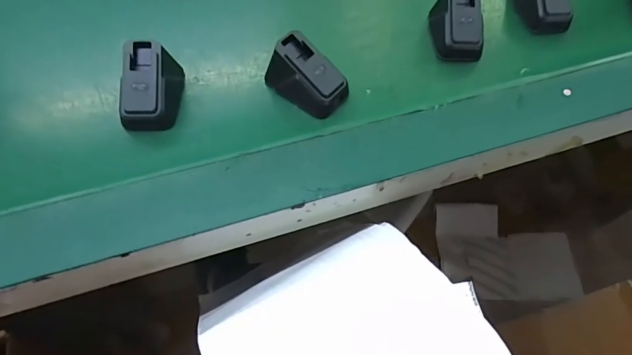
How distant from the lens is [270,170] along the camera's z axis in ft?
0.999

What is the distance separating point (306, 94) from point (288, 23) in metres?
0.133

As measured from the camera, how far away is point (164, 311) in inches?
29.24

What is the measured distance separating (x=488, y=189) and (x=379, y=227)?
827mm

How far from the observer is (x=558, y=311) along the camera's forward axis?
578mm

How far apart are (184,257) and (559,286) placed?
942 mm

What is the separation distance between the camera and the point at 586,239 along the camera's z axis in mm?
1014

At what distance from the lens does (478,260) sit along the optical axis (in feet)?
3.299

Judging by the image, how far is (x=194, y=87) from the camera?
34.3 cm

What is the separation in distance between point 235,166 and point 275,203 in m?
0.044

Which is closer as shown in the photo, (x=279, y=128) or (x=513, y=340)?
(x=279, y=128)

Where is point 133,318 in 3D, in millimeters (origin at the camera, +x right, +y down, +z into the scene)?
(-313, 243, 681)

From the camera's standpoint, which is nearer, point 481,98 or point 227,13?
point 481,98

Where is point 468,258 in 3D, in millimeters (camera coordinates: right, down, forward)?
(390, 208, 1010)

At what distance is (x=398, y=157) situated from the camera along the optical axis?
310 millimetres

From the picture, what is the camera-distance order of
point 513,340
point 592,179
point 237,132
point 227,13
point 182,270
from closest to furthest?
point 237,132, point 227,13, point 513,340, point 182,270, point 592,179

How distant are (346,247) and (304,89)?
0.134 metres

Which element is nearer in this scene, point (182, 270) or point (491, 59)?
point (491, 59)

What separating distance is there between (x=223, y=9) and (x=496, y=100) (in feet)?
1.033

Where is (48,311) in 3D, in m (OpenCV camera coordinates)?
(-0.362, 0.181, 0.536)

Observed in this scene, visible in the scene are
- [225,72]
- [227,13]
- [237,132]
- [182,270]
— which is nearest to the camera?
[237,132]

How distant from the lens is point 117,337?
0.647 meters

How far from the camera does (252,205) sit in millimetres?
287
